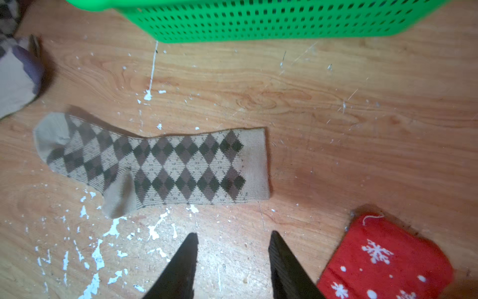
To make space for a caption beside the argyle sock @ (203, 168), away from the red snowflake sock @ (384, 263), should the image be padded on the left or right edge?
left

Reading this photo left to right like a line of text, which comes first, the red snowflake sock @ (384, 263) or the argyle sock @ (203, 168)?
the argyle sock

